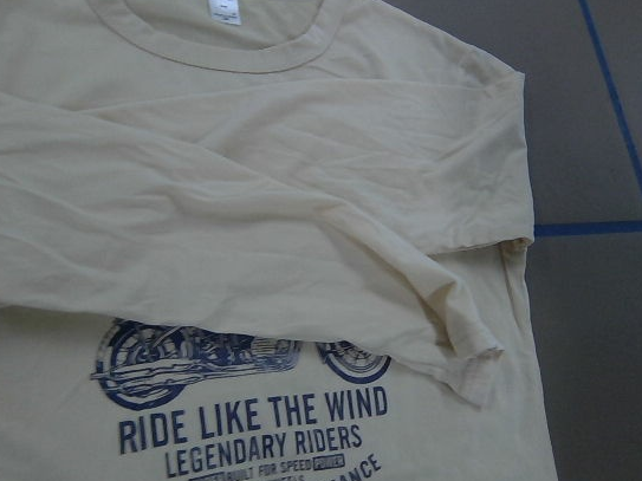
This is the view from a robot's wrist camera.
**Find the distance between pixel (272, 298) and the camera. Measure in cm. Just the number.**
33

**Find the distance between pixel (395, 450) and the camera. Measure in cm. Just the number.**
33

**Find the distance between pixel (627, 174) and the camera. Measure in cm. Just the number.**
48

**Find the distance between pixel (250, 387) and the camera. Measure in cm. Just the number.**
31

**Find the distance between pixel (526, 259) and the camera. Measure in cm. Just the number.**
41

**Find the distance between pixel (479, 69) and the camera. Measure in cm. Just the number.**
45

